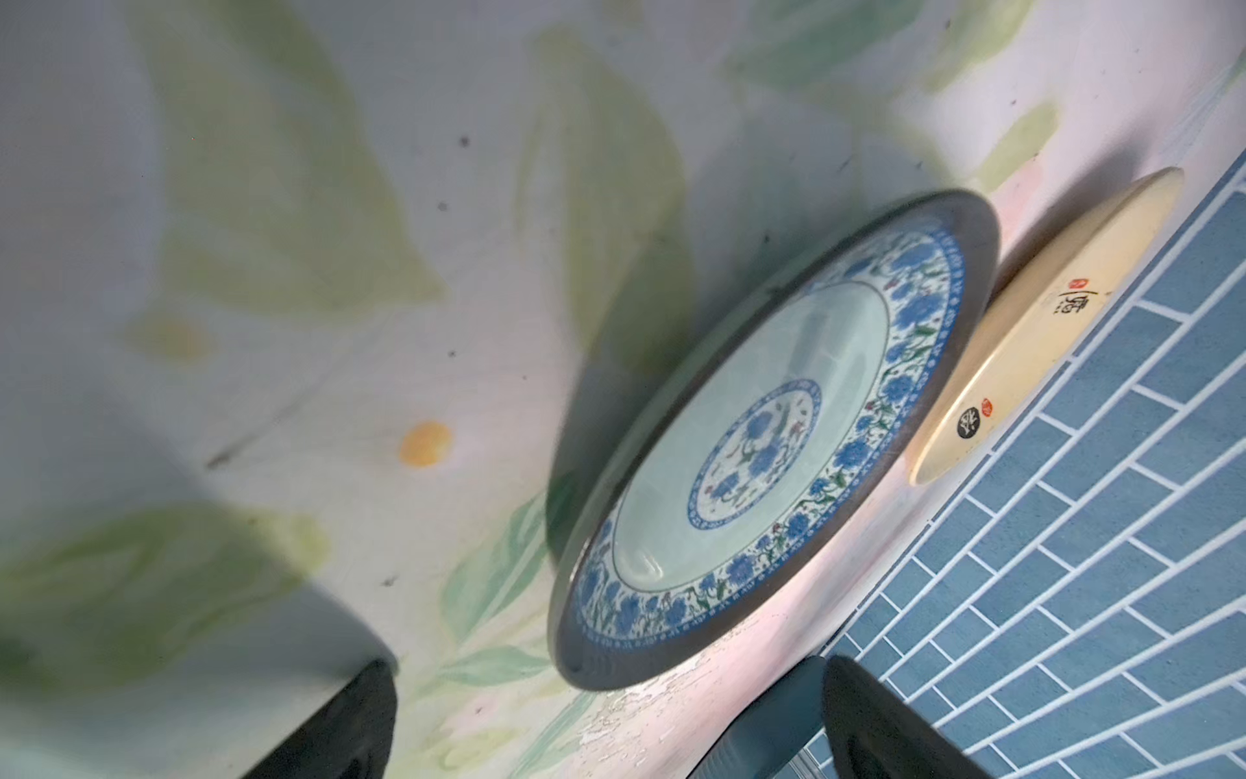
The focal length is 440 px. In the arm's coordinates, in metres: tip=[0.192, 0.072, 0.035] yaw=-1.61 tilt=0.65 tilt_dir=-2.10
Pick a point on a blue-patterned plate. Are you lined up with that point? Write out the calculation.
Blue-patterned plate: at (760, 439)
Spot straight below the gripper: (551, 564)
Error right in the picture ≈ 0.070 m
Error up in the picture ≈ 0.007 m
Picture right, in the arm's axes = (cos(yaw), sin(yaw)) = (cos(-1.61), sin(-1.61)) = (-0.039, -0.999)
Picture up, in the arm's axes = (-sin(yaw), cos(yaw)) = (0.999, -0.039)
Move = error right × picture right + error up × picture up = 0.070 × (-0.039, -0.999) + 0.007 × (0.999, -0.039) = (0.004, -0.070) m
Goal = tip + move = (0.192, 0.072) + (0.004, -0.070) = (0.196, 0.002) m
Distance to move = √(0.004² + (-0.070)²) = 0.070 m
Lined up (within 0.02 m)? 0.070 ≥ 0.02, so no
